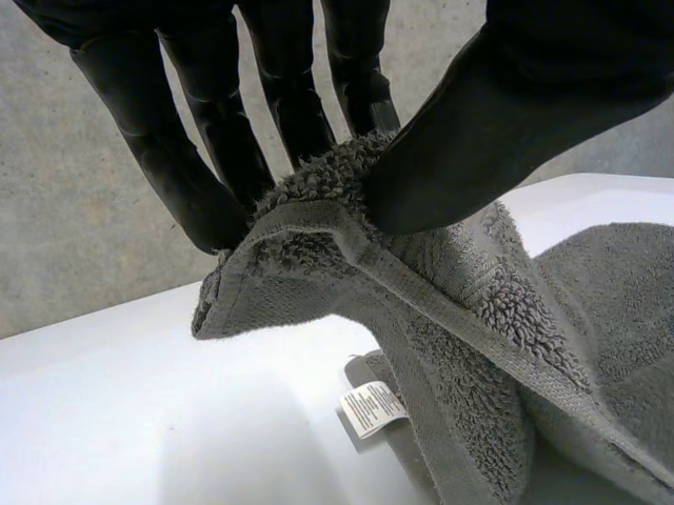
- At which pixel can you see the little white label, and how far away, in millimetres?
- column 371, row 408, 301 millimeters
